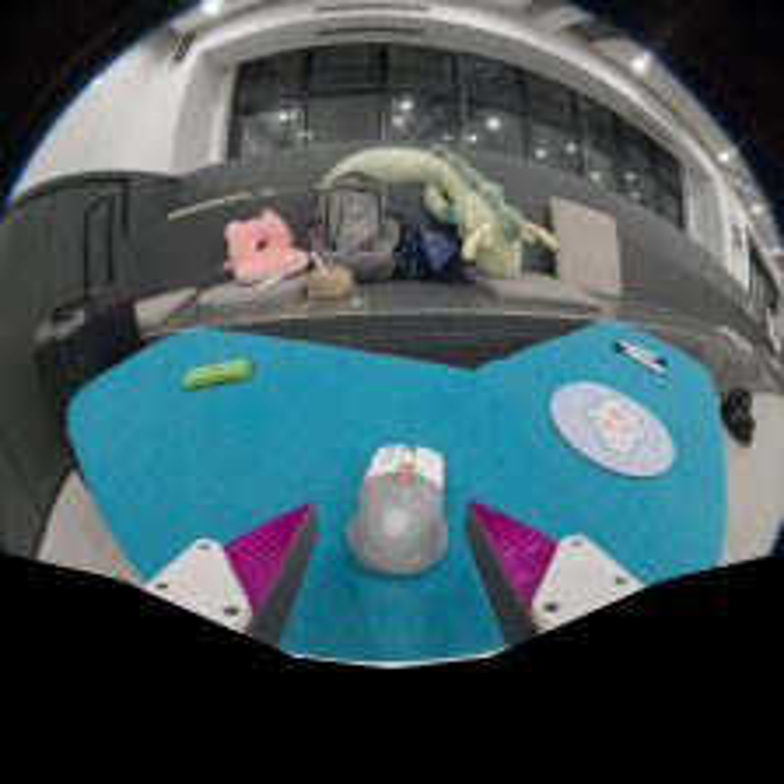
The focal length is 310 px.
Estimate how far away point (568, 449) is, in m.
0.286
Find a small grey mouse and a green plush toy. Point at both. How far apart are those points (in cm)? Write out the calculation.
Small grey mouse: at (397, 526), depth ≈ 18.3 cm
Green plush toy: at (495, 232), depth ≈ 90.0 cm
Gap across the image ≈ 71.2 cm
Depth gap = 90.0 - 18.3 = 71.7 cm
Total distance = √(gap across the image² + depth gap²) = √(71.2² + 71.7²) = 101.0 cm
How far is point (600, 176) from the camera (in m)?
2.108
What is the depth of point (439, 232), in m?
1.053
